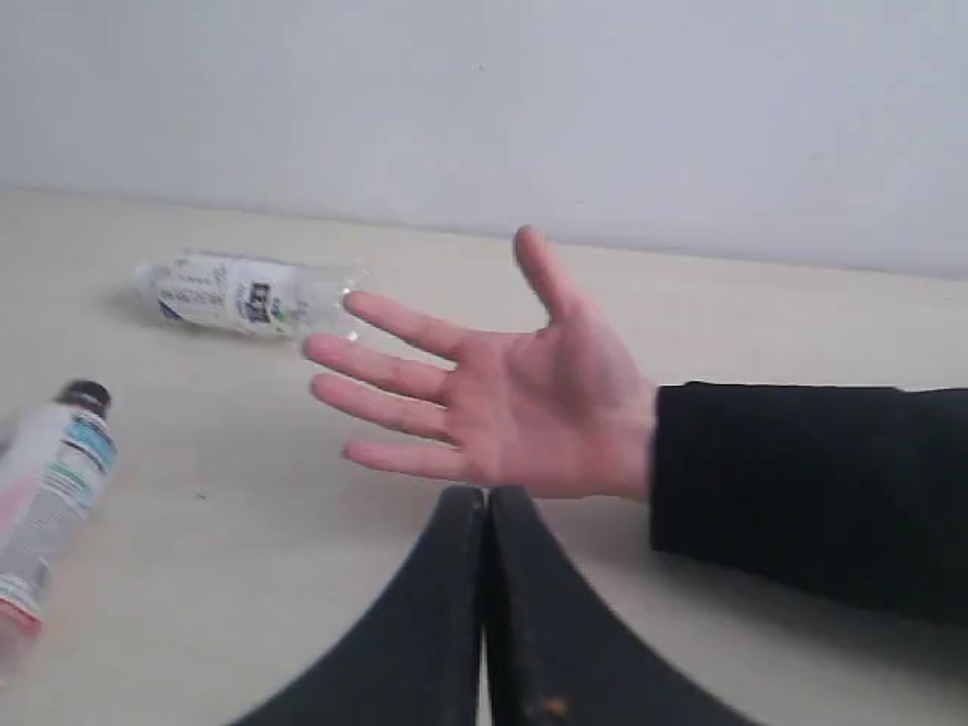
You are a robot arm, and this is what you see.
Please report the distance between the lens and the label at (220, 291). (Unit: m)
0.586 m
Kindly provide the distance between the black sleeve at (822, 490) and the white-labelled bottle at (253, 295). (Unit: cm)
42.6 cm
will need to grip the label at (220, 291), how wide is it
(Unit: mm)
55 mm
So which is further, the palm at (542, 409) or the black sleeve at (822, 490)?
the palm
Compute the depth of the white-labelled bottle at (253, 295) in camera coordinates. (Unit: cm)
57.7 cm
